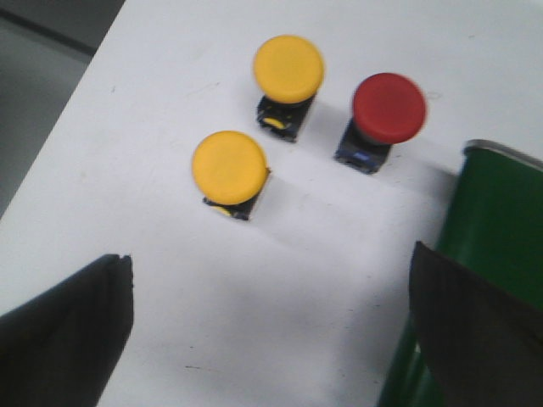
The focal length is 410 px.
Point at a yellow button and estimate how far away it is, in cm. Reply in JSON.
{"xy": [289, 64], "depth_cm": 21.9}
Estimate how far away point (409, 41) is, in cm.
30.2
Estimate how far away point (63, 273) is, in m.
0.270
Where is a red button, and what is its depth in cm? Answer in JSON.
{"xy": [389, 105], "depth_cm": 21.4}
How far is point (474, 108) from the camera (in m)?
0.290
